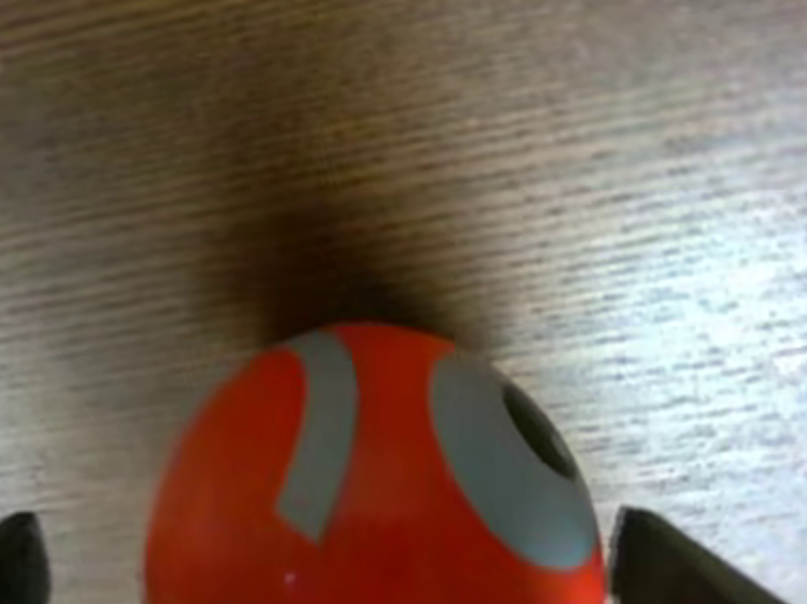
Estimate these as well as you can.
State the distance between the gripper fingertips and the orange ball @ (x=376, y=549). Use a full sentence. From the fingertips, the distance to the orange ball @ (x=376, y=549) comes to 33 millimeters.
